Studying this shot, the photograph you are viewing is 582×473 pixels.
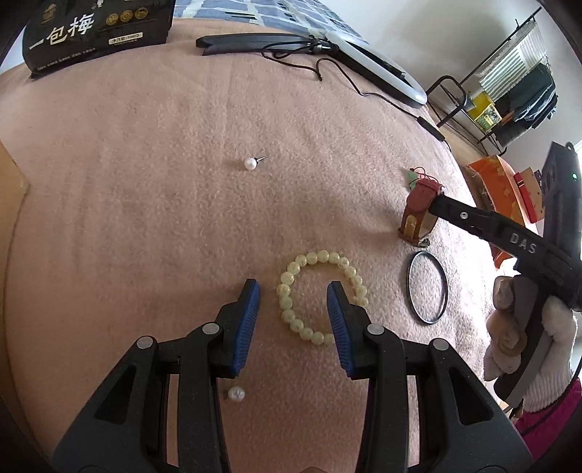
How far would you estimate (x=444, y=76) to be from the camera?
111.3 cm

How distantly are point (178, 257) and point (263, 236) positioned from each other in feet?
0.168

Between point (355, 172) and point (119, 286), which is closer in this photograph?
point (119, 286)

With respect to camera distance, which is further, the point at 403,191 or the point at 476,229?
the point at 403,191

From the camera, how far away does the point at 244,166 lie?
14.7 cm

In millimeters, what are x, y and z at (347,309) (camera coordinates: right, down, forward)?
(24, 34, 89)

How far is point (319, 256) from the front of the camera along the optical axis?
14.1cm

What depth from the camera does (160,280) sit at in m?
0.102

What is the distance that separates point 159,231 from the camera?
0.363ft

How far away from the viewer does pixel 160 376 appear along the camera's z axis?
0.056m

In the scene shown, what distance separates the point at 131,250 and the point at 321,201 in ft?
0.423

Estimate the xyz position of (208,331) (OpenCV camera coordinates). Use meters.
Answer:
(-0.031, 0.037, 0.072)

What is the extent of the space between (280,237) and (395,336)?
8.9 cm

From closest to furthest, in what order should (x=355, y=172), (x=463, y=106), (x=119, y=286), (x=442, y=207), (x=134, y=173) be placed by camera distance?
(x=119, y=286)
(x=134, y=173)
(x=442, y=207)
(x=355, y=172)
(x=463, y=106)

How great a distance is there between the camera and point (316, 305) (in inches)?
5.09

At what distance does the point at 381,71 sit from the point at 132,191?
0.381 metres

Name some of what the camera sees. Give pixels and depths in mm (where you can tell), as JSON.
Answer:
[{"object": "pink blanket", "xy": [145, 218], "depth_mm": 110}, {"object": "cream bead bracelet", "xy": [288, 279]}]

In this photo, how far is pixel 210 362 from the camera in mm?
61
